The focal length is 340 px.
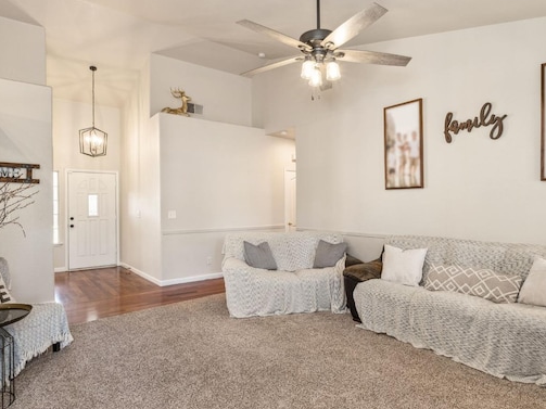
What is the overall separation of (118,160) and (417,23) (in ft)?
21.2

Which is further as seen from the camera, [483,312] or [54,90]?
[54,90]

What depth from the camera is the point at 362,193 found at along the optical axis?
482 cm

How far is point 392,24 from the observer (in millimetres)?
3749

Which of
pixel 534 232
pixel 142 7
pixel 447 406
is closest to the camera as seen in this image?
pixel 447 406

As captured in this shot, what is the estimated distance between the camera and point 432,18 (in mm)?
3498

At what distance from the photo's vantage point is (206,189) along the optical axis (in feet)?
19.8

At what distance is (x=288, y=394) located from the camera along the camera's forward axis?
239 cm

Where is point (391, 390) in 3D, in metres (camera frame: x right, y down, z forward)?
(0.82, 1.28, 2.38)

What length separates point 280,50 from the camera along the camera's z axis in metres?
5.42

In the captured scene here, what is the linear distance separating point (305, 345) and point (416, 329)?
1.01m

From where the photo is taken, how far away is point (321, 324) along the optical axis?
3.65 meters

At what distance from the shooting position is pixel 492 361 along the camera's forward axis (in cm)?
254

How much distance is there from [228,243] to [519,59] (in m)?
3.83

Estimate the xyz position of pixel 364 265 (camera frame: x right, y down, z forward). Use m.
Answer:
(1.05, 0.70, 3.93)

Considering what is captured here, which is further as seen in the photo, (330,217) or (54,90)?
(54,90)

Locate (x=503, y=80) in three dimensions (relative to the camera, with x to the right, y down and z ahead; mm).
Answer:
(2350, -1263, 3366)

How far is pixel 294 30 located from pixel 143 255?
4.52m

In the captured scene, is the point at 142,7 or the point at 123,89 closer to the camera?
the point at 142,7

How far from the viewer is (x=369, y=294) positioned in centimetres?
349

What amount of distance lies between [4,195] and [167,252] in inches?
88.2

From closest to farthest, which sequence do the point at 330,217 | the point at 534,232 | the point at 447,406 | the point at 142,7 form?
the point at 447,406 → the point at 534,232 → the point at 142,7 → the point at 330,217

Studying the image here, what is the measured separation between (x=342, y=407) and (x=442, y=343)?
1.19 meters
